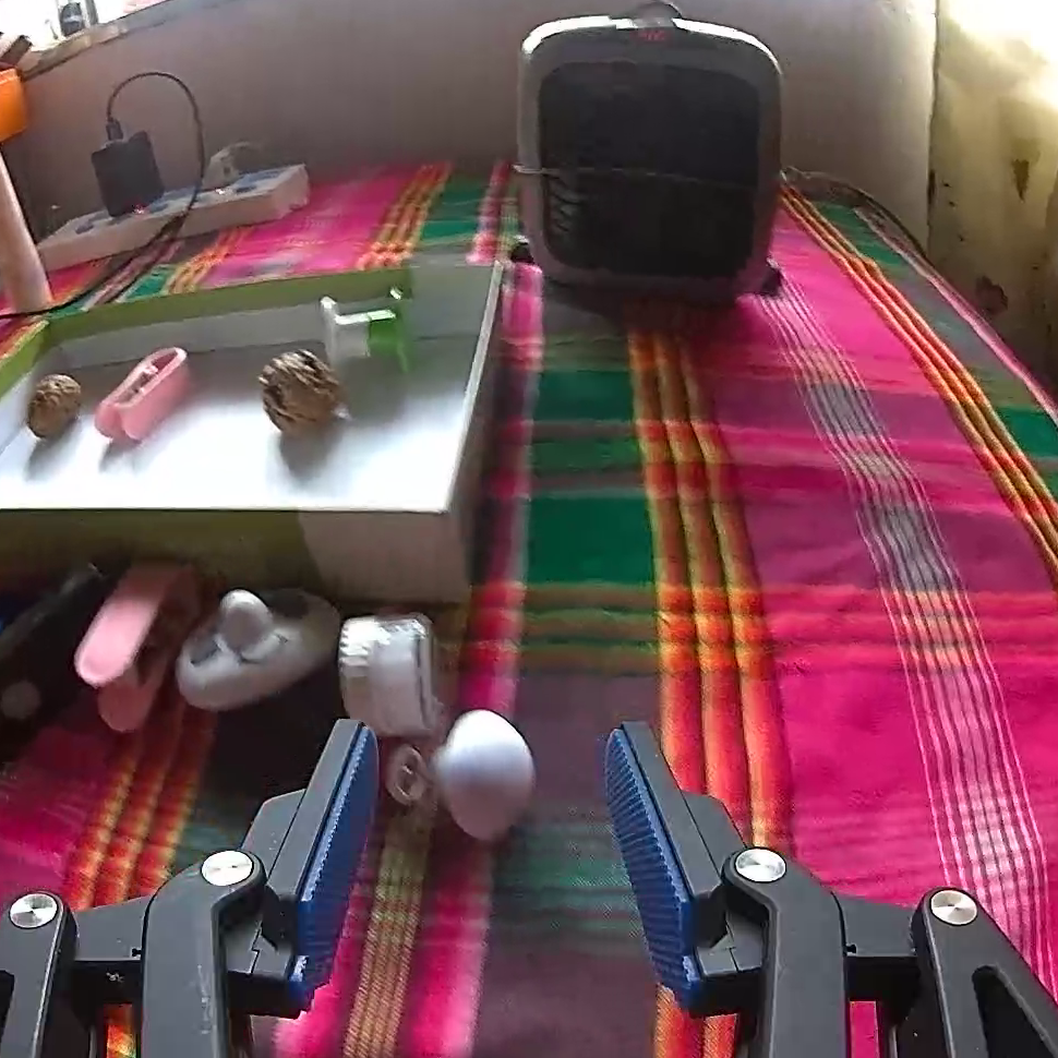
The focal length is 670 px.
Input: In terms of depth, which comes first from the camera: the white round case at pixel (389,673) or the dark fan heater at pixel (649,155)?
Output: The white round case is nearer the lens.
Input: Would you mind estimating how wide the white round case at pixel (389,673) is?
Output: Around 0.9in across.
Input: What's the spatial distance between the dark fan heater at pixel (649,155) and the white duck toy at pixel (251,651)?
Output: That's roughly 9.6in.
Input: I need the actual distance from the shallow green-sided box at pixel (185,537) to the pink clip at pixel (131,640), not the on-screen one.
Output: Looks like 1.3in.
